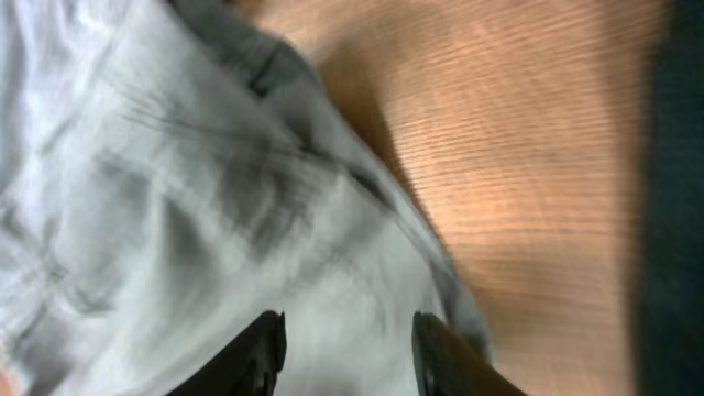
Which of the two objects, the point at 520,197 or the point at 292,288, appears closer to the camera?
the point at 520,197

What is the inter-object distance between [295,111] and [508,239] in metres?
0.104

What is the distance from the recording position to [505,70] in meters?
0.121

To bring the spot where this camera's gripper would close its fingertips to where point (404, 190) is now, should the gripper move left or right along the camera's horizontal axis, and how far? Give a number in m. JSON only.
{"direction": "right", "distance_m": 0.023}

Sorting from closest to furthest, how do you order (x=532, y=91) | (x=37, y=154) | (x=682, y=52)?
1. (x=682, y=52)
2. (x=532, y=91)
3. (x=37, y=154)

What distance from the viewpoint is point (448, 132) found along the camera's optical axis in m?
0.133

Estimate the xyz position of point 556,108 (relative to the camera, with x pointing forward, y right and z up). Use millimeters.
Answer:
(115, 67, 29)

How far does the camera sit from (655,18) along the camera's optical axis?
10.1 cm

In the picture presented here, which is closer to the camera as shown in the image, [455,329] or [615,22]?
[615,22]

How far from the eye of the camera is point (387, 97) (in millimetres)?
144

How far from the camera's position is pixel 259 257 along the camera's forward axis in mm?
181

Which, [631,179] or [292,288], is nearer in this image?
[631,179]

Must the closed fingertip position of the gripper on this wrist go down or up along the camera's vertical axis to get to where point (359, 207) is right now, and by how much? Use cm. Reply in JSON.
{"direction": "up", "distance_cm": 3.0}

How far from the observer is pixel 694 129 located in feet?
0.298

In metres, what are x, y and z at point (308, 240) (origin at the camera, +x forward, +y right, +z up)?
(0.166, -0.019, -0.020)

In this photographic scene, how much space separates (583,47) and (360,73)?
0.258 feet

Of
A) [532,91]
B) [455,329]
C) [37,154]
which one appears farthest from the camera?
[37,154]

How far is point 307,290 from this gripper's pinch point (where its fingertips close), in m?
0.079

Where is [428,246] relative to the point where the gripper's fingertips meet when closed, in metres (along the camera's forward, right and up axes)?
(0.045, 0.032, 0.015)

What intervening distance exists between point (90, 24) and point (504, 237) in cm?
28.1

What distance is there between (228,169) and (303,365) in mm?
105

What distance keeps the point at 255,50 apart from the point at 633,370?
19.4 centimetres

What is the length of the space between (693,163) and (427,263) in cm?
8.4

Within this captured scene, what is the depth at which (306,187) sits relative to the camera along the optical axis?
16.4 centimetres

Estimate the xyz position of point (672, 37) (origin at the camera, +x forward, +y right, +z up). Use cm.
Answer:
(9.3, 8.5, 4.2)

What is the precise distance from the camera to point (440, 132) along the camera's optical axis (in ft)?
0.441

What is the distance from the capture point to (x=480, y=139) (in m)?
0.128
